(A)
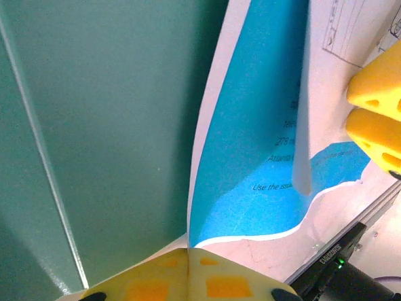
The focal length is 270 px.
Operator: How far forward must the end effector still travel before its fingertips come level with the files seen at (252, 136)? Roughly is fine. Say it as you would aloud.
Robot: two centimetres
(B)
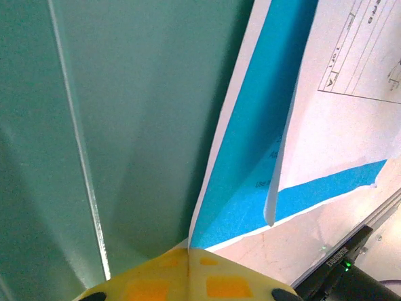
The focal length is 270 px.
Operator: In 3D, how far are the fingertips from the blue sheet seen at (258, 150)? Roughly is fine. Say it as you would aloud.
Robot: five centimetres
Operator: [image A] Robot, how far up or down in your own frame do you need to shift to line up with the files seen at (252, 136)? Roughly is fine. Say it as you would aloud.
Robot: four centimetres up
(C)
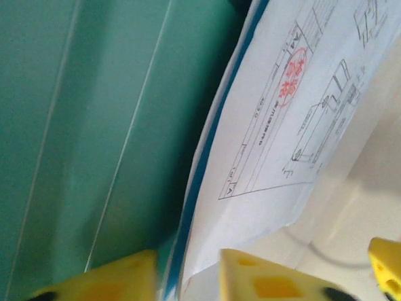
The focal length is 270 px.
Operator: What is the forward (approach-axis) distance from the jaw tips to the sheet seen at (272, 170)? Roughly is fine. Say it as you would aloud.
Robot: seven centimetres
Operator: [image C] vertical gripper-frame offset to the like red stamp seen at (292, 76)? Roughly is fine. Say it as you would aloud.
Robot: six centimetres up
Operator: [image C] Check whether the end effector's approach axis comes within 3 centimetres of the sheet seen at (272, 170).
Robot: no
